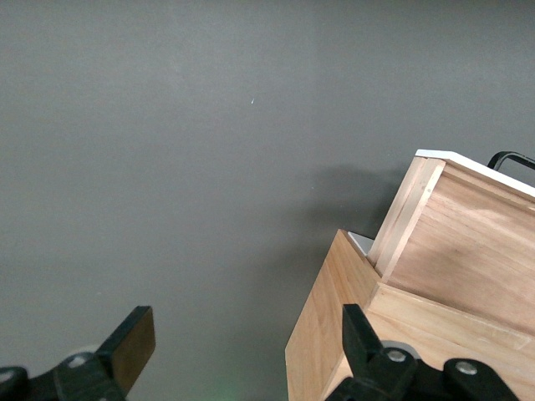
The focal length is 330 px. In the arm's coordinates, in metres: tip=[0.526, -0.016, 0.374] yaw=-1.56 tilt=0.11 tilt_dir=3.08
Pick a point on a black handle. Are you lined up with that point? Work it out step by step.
Black handle: at (500, 156)
Going straight down, the gripper lands at: (265, 194)
Offset right in the image ≈ 0.284 m
Offset up in the image ≈ 0.066 m
Image right, in the arm's axes = (cos(yaw), sin(yaw)) = (cos(-1.56), sin(-1.56)) = (0.011, -1.000)
Image up, in the arm's axes = (-sin(yaw), cos(yaw)) = (1.000, 0.011)
Move = offset right × image right + offset up × image up = 0.284 × (0.011, -1.000) + 0.066 × (1.000, 0.011) = (0.069, -0.283) m
Goal = tip + move = (0.526, -0.016) + (0.069, -0.283) = (0.595, -0.299) m
Distance to move = √(0.069² + (-0.283)²) = 0.291 m
Lined up (within 0.02 m)? 0.291 ≥ 0.02, so no
